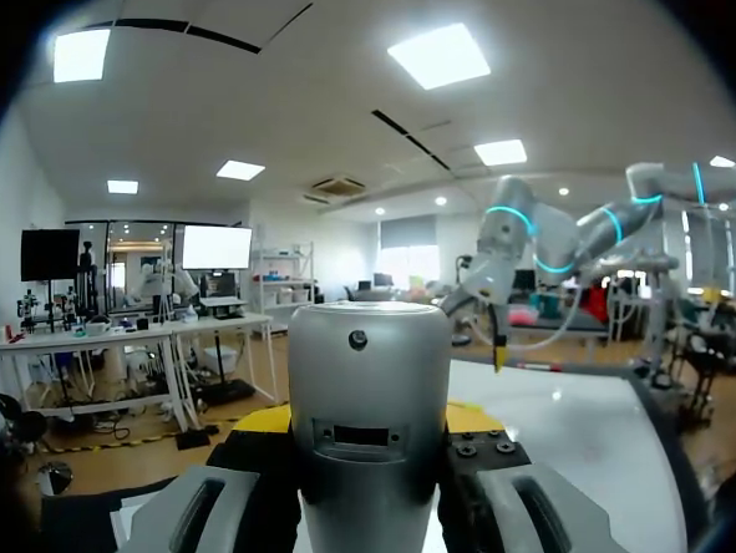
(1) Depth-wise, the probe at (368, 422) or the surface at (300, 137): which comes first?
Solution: the probe at (368, 422)
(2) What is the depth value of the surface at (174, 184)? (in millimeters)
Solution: It's 3290 millimeters away.
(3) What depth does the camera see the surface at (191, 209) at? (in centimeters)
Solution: Somewhere near 459.9 centimeters.
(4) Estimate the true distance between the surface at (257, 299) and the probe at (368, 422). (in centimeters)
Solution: Somewhere around 488.5 centimeters.
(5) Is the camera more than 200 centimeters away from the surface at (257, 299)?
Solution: Yes
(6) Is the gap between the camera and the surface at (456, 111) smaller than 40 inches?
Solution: No
